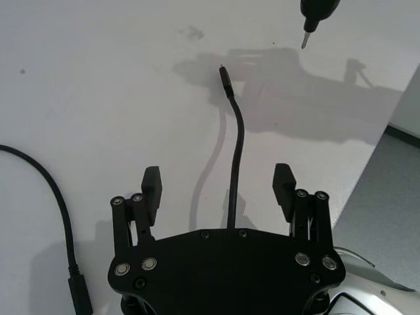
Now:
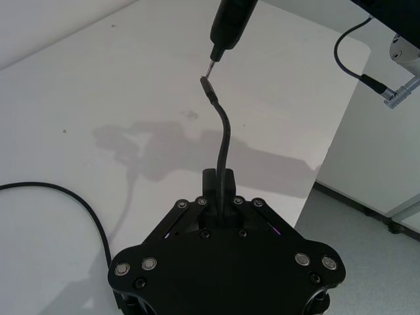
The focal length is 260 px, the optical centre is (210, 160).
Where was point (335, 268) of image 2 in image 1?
on the gripper
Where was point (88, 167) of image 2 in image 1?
[50, 118]
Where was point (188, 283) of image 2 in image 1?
on the gripper
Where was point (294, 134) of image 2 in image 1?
[355, 51]
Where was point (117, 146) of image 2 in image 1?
[88, 87]
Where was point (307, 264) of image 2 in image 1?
on the gripper
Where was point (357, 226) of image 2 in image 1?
out of view
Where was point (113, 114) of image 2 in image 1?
[85, 42]
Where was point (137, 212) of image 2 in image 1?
[111, 181]
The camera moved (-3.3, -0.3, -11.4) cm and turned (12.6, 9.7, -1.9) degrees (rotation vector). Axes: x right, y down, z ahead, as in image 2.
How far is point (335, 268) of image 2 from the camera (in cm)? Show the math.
In image 1: it moves with the camera, so can't triangulate
Estimated depth ≈ 9.8 cm
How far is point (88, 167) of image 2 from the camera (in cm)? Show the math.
In image 1: (50, 118)
Lens distortion: small
With the camera's turn undone = (50, 118) rotated by (-12.6, -9.7, 1.9) degrees = (-15, 167)
Disparity in x = -15 - 88 = -103 px
Pixels from centre = -15 - 210 = -225 px
Depth = (focal length * move right - pixels from centre * move ahead) / disparity = (260 * (-3.3) - (-225) * (-11.4)) / (-103) = (-858 - 2565) / (-103) = -3423 / (-103) = 33.2 cm
